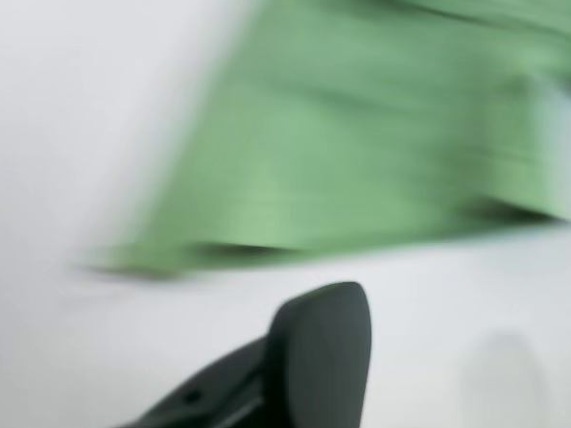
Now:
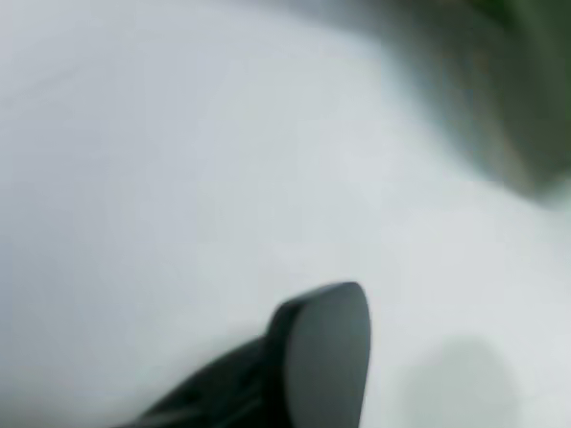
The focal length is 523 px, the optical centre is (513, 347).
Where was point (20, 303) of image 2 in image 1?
[285, 176]
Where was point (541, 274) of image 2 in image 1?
out of view
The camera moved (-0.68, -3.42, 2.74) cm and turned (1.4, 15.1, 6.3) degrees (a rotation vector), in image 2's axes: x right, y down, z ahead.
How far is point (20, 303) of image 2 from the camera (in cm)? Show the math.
Same point in image 1: (285, 176)
Lens distortion: too large to triangulate
Depth ~ 13.3 cm
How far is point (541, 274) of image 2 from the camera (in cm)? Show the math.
Same point in image 1: out of view, so can't triangulate
Depth ~ 18.4 cm
